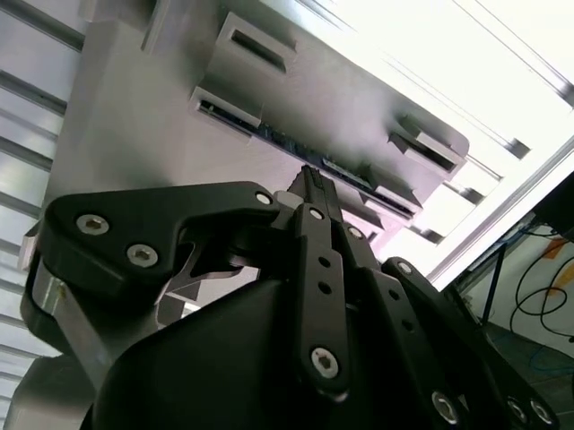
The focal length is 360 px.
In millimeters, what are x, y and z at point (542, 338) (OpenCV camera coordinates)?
(1084, 534, 1485)

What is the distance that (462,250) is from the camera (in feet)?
0.877

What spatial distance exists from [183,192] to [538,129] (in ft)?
0.731

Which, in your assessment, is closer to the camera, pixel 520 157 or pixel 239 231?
pixel 239 231

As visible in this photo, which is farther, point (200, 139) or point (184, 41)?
point (200, 139)

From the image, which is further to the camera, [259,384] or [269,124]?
[269,124]

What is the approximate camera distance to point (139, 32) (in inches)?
6.92

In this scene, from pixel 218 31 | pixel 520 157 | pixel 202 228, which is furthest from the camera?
pixel 520 157

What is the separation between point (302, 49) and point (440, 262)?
7.44 inches

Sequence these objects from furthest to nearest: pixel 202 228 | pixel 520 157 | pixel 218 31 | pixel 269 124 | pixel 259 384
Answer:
pixel 520 157 > pixel 269 124 > pixel 218 31 > pixel 202 228 > pixel 259 384

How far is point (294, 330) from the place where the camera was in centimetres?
7.0

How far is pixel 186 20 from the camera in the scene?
173 millimetres

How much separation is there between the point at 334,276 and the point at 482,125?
0.580 ft

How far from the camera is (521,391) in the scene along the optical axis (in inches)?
3.36

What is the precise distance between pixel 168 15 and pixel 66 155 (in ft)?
0.377

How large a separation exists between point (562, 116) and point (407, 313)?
0.202 meters

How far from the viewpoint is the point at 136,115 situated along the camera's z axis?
0.649ft

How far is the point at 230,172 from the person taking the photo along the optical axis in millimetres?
218

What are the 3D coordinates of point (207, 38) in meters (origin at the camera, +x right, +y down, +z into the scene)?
(-0.040, -0.088, 0.178)

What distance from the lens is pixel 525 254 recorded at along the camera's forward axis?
3.932ft

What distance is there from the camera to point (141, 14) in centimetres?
16.7

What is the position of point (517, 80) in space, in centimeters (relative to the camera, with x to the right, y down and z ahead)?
(13.2, -7.5, 20.0)
